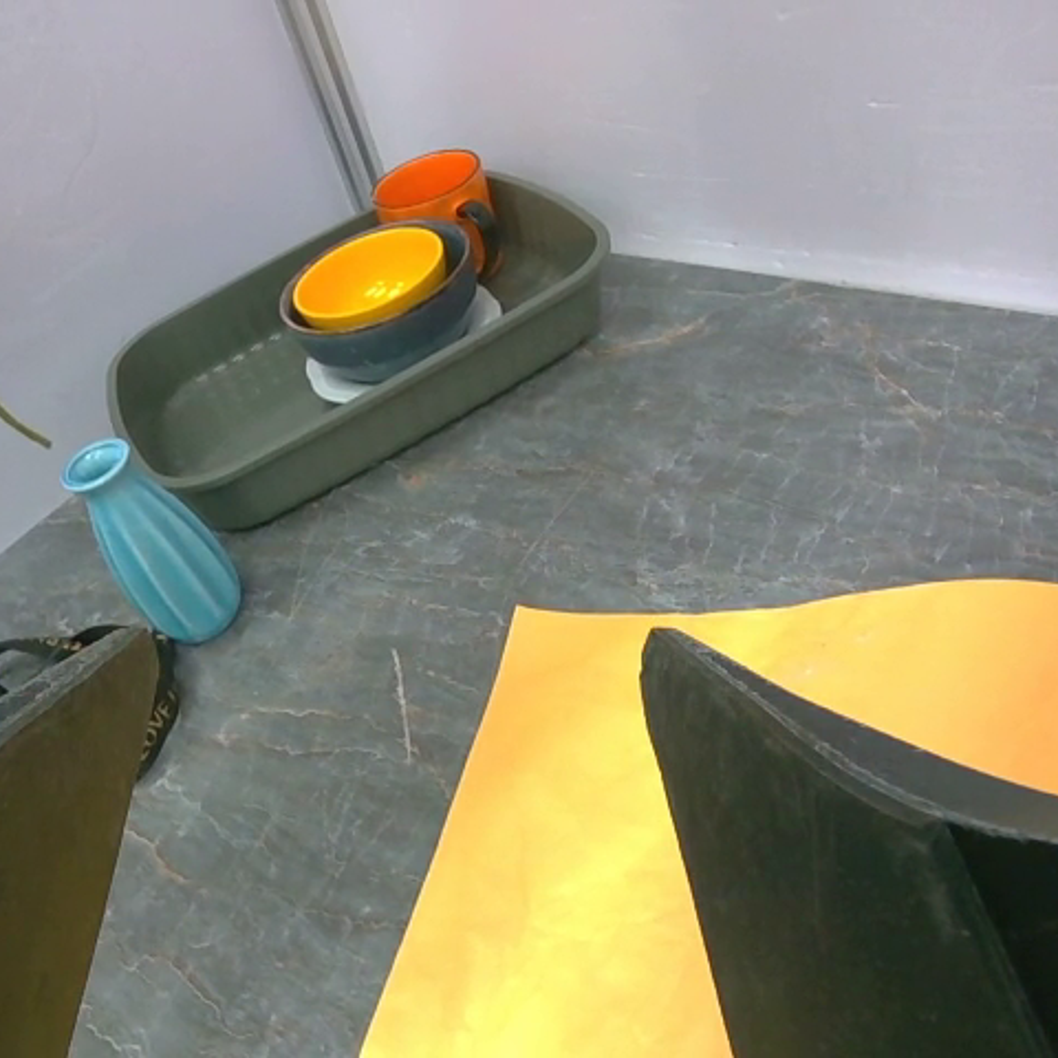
Question: Suppose a camera move to centre the vase at (164, 556) is too small. Which side of centre will the vase at (164, 556) still be on, right or left?
Answer: left

Question: Subtracting the camera distance of the cup at (439, 186) from that of the vase at (164, 556), is the result negative or positive?
Answer: negative

Question: Suppose the vase at (164, 556) is centered in the frame; which way should the camera turn to center the cup at (439, 186) instead, right or left?
Answer: right

Question: The bowl at (360, 285) sits toward which compass direction, west or east, if this photo was taken with the camera level and looking south?
Answer: east

Question: On a centred gripper, which side is a bumper pad against the dark tray at (214, 402) least needed, right or left?
Answer: right

